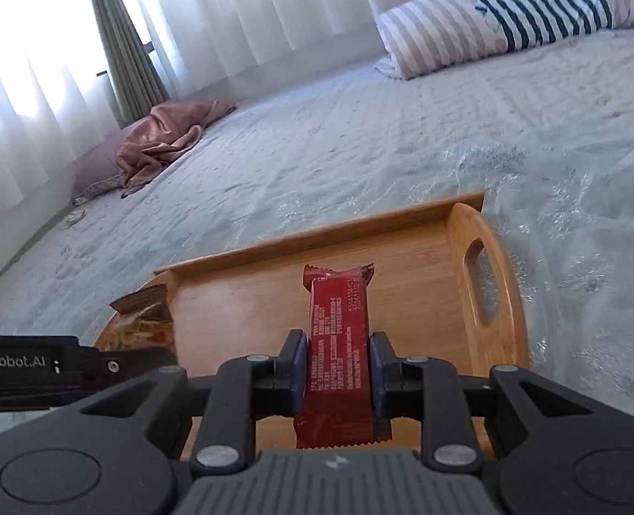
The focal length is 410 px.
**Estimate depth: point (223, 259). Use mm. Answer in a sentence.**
Point (223, 259) is at a depth of 436 millimetres.

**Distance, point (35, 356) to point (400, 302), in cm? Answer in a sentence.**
As the crow flies, point (35, 356) to point (400, 302) is 24.6 centimetres.

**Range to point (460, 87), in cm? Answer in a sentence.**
In this image, the depth of point (460, 87) is roughly 77.4 centimetres.

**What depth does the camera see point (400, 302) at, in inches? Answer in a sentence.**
Point (400, 302) appears at a camera distance of 11.9 inches.

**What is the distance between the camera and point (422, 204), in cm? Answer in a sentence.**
Seen from the camera, point (422, 204) lies at a depth of 37.1 centimetres.

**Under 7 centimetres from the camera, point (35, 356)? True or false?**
false

